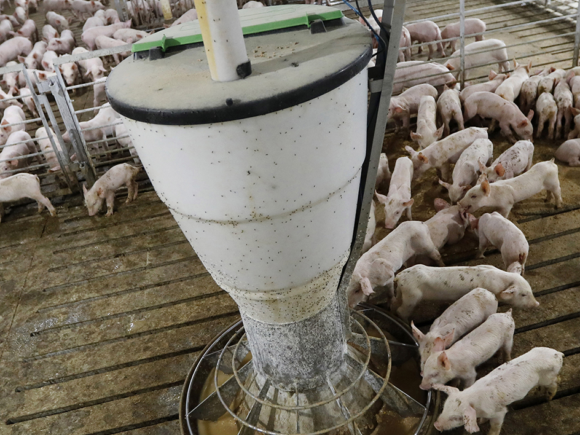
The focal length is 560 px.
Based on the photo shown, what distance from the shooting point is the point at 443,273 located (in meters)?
3.83

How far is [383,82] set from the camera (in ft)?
7.69

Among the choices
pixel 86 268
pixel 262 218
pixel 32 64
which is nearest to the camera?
pixel 262 218

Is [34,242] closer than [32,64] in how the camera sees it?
Yes

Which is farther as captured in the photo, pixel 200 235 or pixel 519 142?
pixel 519 142

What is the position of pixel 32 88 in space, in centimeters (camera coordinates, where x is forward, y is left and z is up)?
(540, 253, 129)

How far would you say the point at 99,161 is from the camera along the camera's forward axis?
623 cm

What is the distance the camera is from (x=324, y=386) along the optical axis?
3.14 meters

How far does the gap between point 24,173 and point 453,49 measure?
5.54 meters

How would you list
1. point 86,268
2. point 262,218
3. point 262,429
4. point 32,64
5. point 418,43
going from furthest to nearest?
point 32,64 > point 418,43 > point 86,268 > point 262,429 > point 262,218

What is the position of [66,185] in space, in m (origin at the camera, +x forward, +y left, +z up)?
(5.98, 2.39, 0.36)

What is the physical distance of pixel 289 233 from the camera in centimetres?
220

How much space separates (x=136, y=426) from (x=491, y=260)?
276 cm

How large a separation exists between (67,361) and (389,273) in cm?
234

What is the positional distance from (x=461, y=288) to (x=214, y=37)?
8.67 ft

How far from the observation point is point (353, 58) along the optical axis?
195 centimetres

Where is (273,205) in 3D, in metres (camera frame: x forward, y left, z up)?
(2.07, 0.06, 0.05)

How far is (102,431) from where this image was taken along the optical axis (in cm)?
356

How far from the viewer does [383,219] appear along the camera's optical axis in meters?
4.80

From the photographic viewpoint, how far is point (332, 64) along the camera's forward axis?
192 cm

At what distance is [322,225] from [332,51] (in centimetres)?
70

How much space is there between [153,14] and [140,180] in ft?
21.4

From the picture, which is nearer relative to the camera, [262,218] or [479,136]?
[262,218]
